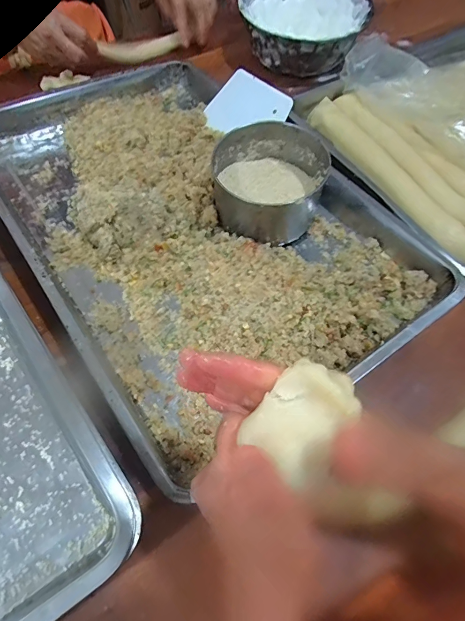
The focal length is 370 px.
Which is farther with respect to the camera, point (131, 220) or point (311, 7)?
point (311, 7)

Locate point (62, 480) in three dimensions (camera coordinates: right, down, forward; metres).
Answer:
(-0.142, 0.142, 0.294)

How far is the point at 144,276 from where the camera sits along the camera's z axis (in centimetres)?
46.1

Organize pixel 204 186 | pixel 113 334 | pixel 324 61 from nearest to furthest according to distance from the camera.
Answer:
1. pixel 113 334
2. pixel 204 186
3. pixel 324 61

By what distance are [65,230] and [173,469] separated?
1.076ft

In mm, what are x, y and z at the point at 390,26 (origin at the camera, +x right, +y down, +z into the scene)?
(453, -820, 1170)

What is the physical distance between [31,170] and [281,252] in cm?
37.0

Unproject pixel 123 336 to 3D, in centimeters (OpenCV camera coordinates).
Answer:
(-12.6, 3.0, 42.1)

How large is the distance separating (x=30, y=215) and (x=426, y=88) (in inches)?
24.37

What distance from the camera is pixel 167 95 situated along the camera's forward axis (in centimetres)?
64.9

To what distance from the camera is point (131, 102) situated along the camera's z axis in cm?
62.1

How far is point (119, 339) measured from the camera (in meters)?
0.417

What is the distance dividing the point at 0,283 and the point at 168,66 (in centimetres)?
53.3

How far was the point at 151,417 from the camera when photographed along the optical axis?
374mm

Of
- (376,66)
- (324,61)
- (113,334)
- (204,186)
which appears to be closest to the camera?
(113,334)

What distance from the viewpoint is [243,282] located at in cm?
43.4

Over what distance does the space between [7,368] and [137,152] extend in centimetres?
38.7

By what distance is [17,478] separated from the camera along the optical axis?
0.293m

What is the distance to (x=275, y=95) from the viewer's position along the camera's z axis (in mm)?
563

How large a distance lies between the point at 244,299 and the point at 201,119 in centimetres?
34.8

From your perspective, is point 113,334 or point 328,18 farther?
point 328,18

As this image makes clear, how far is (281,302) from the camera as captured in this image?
16.97 inches

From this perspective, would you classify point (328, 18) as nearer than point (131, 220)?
No
